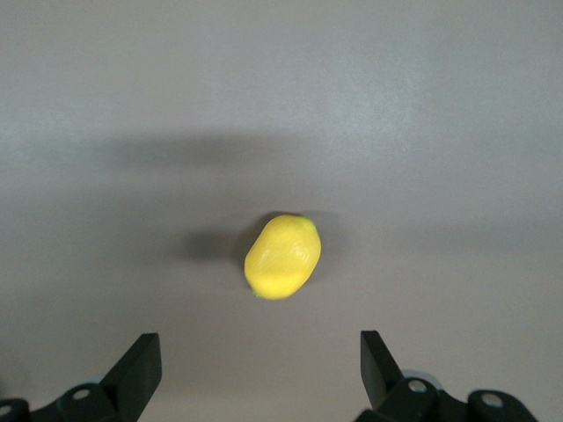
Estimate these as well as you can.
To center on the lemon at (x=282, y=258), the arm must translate right.
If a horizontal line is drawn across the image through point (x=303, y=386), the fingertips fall above it.
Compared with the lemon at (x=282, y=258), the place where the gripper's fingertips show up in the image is lower.
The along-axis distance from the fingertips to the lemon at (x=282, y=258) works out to 12.8 cm.
